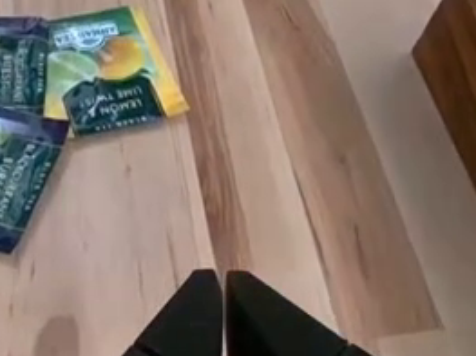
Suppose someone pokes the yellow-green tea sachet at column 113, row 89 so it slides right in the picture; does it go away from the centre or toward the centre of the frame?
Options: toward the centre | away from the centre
toward the centre
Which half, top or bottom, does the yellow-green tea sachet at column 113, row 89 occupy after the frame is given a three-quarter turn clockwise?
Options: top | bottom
bottom
